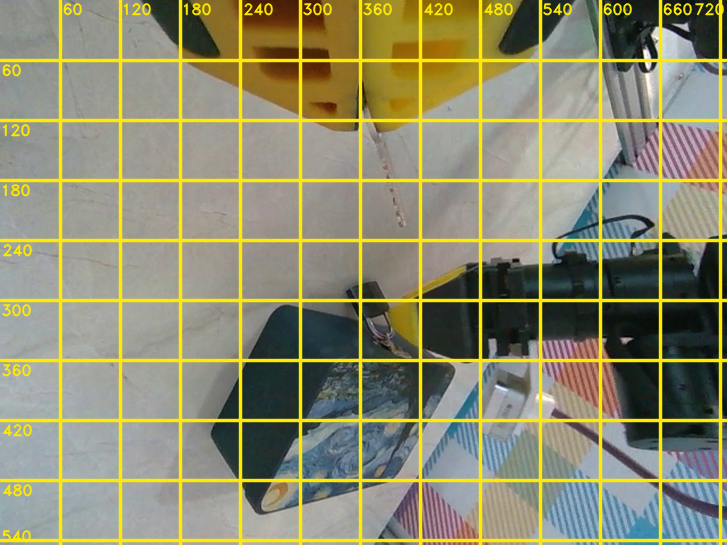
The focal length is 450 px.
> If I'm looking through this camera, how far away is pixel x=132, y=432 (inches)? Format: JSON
{"value_in": 11.6}
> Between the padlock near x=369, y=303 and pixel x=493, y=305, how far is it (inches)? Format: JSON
{"value_in": 4.2}
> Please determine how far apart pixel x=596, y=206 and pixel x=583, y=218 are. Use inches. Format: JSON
{"value_in": 1.2}
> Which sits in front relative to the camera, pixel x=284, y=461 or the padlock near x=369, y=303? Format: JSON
{"value": "pixel x=284, y=461"}
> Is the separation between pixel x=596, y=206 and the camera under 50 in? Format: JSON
{"value": true}
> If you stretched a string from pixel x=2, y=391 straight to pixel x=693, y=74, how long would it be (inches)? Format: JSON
{"value_in": 35.9}
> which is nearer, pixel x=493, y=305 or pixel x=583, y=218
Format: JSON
{"value": "pixel x=493, y=305"}
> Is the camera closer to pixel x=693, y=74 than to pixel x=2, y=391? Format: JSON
{"value": false}
